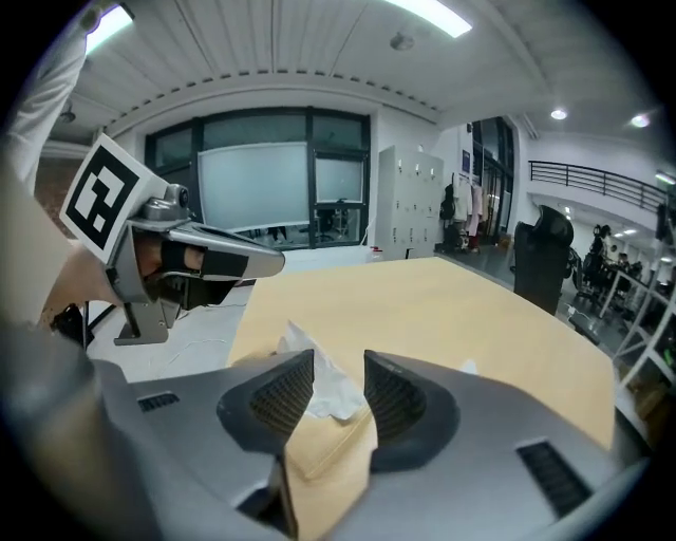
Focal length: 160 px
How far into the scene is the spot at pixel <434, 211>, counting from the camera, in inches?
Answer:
~80.7 in
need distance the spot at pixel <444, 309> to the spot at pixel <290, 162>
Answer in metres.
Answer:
~2.514 m
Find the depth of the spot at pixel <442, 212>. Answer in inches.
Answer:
~96.5 in
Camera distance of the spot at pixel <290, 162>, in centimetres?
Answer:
~198.5 cm
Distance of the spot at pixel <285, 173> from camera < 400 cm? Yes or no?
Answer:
yes
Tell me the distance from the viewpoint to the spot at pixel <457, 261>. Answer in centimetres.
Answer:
~237.6 cm
